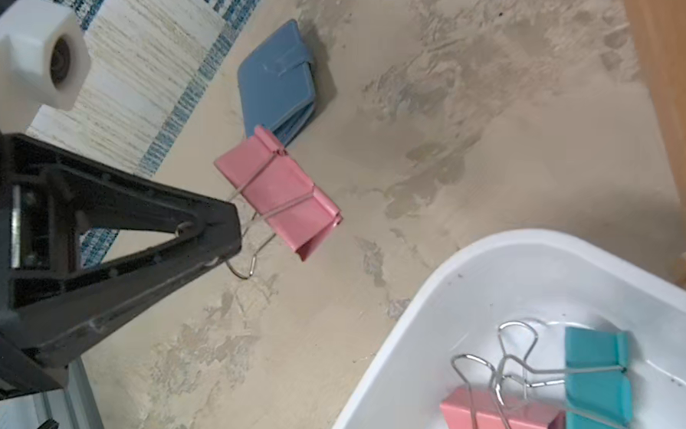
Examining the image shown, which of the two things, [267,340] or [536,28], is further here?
[267,340]

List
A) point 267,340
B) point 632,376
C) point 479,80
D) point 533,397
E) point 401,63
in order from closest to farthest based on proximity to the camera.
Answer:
point 632,376, point 533,397, point 479,80, point 267,340, point 401,63

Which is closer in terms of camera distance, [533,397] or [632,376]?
[632,376]

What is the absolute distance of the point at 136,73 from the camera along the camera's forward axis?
0.588m

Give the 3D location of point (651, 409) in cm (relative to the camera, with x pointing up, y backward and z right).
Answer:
(-7.5, -20.0, 12.7)

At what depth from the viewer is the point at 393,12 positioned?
0.413m

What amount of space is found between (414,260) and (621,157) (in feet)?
0.397

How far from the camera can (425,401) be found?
0.774ft

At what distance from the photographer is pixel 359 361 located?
30.3 cm

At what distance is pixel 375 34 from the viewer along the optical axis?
417 millimetres

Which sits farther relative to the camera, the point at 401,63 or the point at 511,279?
the point at 401,63

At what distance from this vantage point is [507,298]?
231mm

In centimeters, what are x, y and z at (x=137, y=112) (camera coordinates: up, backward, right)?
(10.2, -60.4, -22.9)

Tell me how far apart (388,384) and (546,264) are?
0.267 ft

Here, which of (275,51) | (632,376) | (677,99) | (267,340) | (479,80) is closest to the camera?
(677,99)

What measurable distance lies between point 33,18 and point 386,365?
182 millimetres

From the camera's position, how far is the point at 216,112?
20.96 inches

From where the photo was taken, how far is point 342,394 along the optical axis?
30.1cm

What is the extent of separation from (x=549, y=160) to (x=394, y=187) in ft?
0.329

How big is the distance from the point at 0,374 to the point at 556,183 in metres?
0.253

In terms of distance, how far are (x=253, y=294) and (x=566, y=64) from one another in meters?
0.255

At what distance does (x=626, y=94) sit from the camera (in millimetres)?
265

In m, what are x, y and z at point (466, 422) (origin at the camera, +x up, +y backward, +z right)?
(-0.090, -0.229, 0.058)
